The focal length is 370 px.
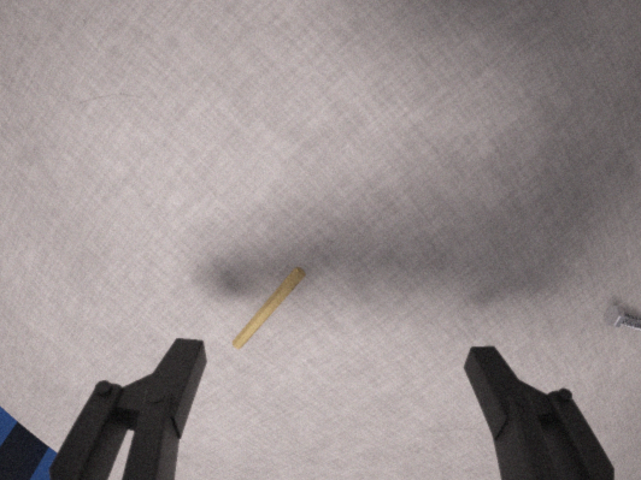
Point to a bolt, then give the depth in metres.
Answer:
(619, 318), 0.121 metres

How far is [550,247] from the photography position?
0.119 meters

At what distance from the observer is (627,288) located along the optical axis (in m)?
0.126

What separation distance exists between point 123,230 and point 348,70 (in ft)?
0.309

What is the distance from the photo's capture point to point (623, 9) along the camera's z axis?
0.082 m

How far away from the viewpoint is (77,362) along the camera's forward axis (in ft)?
0.487

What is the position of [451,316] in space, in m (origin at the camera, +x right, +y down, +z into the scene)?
(0.050, 0.029, 0.131)

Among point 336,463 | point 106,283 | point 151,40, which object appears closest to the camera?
point 151,40

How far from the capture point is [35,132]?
0.345 ft

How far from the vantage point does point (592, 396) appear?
15.2cm

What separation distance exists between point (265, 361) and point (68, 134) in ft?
0.382

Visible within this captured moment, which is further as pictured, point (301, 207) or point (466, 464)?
point (466, 464)

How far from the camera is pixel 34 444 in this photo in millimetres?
1045

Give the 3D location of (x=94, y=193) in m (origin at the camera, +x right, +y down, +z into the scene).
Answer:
(-0.081, -0.018, 0.115)

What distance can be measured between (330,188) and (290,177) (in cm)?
1.3

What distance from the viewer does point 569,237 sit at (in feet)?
0.385

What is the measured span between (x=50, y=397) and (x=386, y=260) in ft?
0.677

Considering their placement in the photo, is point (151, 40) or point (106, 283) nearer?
point (151, 40)
